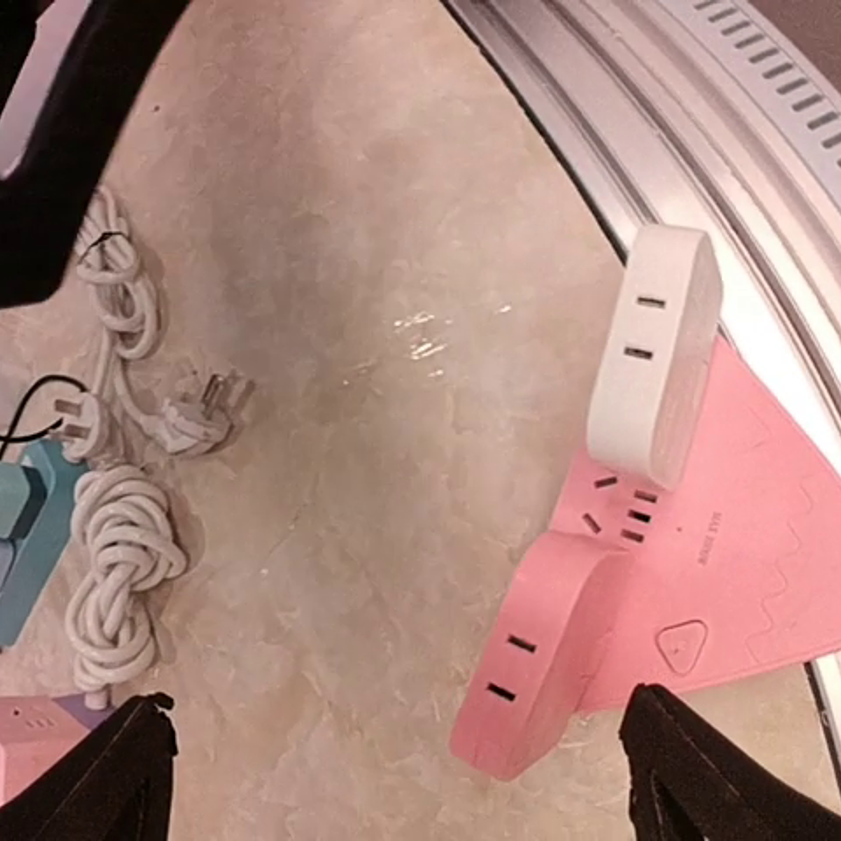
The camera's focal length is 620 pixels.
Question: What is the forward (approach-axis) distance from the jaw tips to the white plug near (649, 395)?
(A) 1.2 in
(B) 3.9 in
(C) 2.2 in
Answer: C

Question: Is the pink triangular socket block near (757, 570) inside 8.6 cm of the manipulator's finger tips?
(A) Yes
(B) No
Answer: B

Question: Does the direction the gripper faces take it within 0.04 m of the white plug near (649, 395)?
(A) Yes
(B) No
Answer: B

